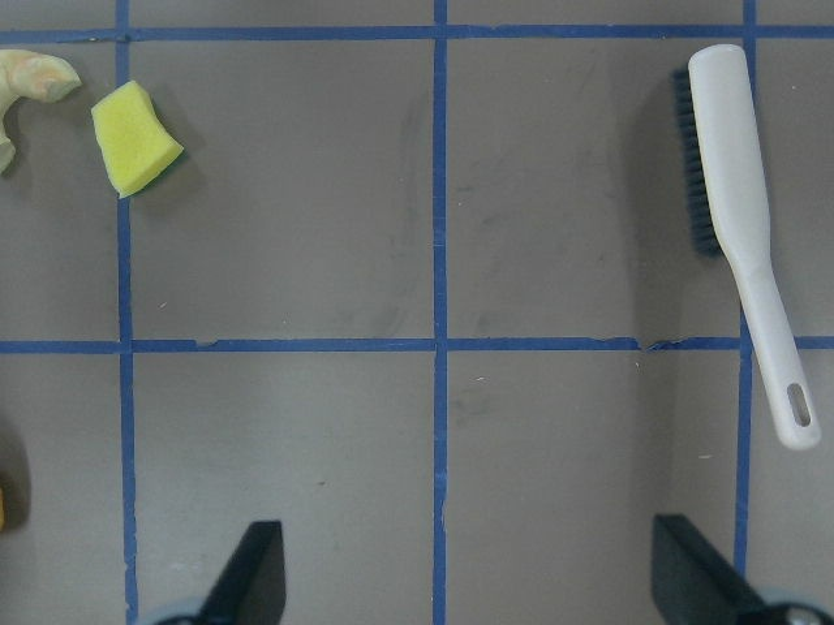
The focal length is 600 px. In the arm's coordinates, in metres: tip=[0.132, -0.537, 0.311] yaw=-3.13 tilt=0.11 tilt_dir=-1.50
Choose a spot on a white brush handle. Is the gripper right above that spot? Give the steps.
White brush handle: pixel (791, 409)
Going straight down, the gripper lands at: (439, 393)
Offset right in the image: about 0.225 m
Offset up in the image: about -0.004 m
Image right, in the arm's axes = (cos(yaw), sin(yaw)) = (cos(-3.13), sin(-3.13)) = (-1.000, -0.012)
Image up, in the arm's axes = (-sin(yaw), cos(yaw)) = (0.012, -1.000)
Move = offset right * image right + offset up * image up = 0.225 * (-1.000, -0.012) + (-0.004) * (0.012, -1.000) = (-0.225, 0.001) m
Goal = tip + move = (0.132, -0.537) + (-0.225, 0.001) = (-0.093, -0.536) m
Distance to move = sqrt((-0.225)^2 + 0.001^2) = 0.225 m
Lined up (within 0.02 m)? 0.225 >= 0.02, so no
